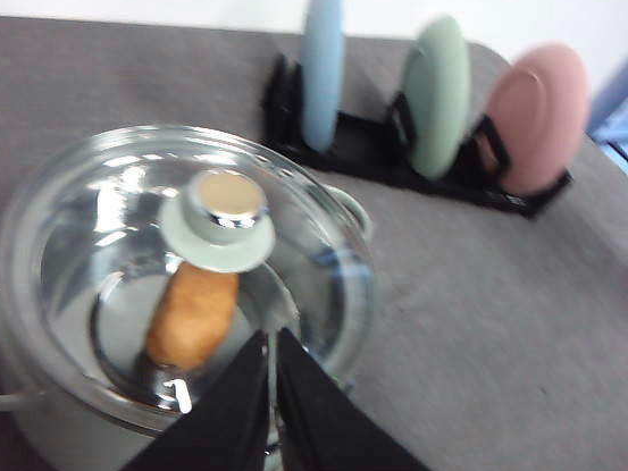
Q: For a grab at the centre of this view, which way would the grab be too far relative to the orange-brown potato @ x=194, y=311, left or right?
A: right
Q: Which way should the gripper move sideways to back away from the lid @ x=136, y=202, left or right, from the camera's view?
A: right
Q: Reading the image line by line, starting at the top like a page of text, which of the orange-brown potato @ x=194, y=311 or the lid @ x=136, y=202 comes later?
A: the orange-brown potato
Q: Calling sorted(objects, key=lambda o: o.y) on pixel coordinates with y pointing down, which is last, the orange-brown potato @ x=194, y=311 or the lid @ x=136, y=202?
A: the orange-brown potato
